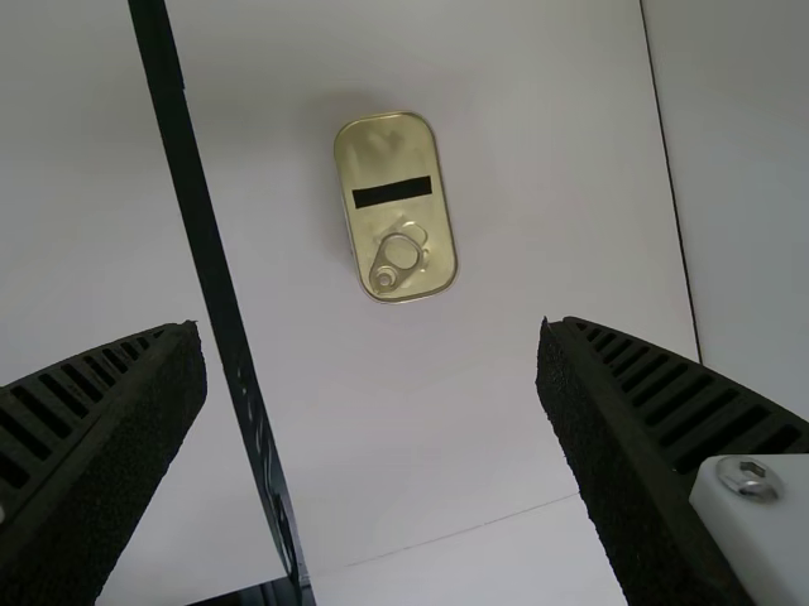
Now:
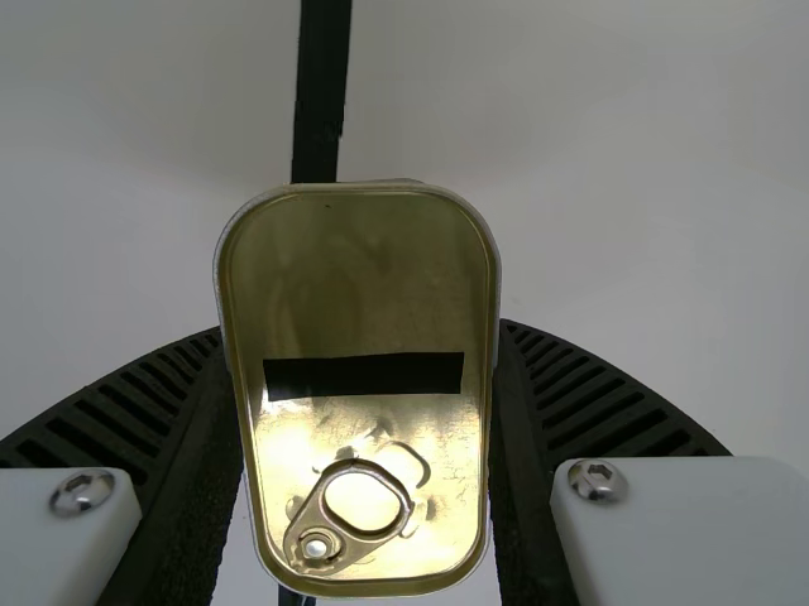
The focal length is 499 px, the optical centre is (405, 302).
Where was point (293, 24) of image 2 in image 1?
[128, 24]
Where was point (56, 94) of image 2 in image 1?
out of view
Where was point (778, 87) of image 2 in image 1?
out of view
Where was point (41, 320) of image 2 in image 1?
[8, 275]
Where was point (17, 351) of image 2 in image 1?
out of view
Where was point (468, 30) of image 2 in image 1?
out of view
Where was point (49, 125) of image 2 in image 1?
out of view
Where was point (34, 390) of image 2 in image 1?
[16, 330]
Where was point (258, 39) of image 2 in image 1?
[107, 40]
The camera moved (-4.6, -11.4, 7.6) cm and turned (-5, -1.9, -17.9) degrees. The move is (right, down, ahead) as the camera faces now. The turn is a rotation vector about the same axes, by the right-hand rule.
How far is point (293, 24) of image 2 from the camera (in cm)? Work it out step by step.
Match in image 1: (128, 24)
Lens distortion: small
Without the rotation = (128, 24) rotated by (5, 1.9, 17.9) degrees = (242, -105)
Shift in y = -105 - 24 = -129 px
Pixels from centre = -105 - 302 = -407 px
Depth = (focal length * move down - pixels from centre * move ahead) / shift = (499 * (-11.4) - (-407) * 7.6) / (-129) = (-5688.6 - (-3093.2)) / (-129) = -2595.4 / (-129) = 20.1 cm
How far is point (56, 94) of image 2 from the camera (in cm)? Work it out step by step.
Match in image 1: out of view, so can't triangulate
Estimated depth ~ 19.1 cm
